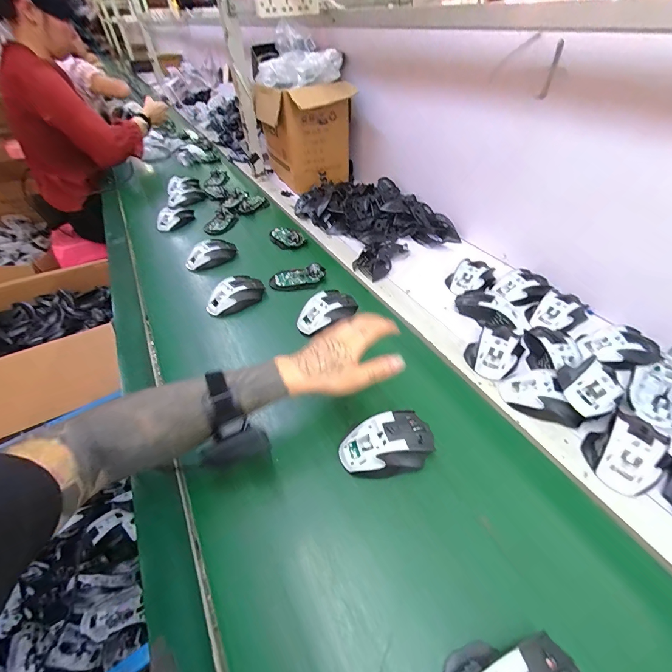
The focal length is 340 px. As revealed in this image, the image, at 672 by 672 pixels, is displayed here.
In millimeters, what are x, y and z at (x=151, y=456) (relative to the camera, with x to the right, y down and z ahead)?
(-190, 124, 352)

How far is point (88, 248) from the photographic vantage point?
1.31 m

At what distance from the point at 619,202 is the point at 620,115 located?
128mm

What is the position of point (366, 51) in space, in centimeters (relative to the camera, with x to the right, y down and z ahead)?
(8.2, -76.1, 91.1)

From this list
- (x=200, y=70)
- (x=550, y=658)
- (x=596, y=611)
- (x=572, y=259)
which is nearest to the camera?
(x=550, y=658)

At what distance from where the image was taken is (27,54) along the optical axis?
2.682 feet

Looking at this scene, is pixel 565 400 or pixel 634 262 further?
pixel 634 262

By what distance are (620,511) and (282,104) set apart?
102.8cm

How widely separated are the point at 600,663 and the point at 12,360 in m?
1.11

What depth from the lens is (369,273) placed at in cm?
71.3

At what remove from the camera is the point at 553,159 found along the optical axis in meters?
0.60

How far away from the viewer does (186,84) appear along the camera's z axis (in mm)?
2252

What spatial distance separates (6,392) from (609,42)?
4.298ft

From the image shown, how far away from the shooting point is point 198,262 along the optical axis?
29.55 inches

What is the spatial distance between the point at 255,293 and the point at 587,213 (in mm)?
613

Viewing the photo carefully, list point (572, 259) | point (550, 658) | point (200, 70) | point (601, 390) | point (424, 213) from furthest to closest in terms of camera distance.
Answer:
point (200, 70), point (424, 213), point (572, 259), point (601, 390), point (550, 658)

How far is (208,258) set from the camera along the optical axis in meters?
0.76

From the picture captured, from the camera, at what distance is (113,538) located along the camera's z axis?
0.73 m

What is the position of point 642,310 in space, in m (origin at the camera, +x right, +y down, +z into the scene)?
(0.509, -0.042, 0.566)

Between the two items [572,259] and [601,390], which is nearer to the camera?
[601,390]

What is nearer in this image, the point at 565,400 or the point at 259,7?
the point at 565,400

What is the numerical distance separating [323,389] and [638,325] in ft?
1.81

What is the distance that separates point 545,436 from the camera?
0.44m
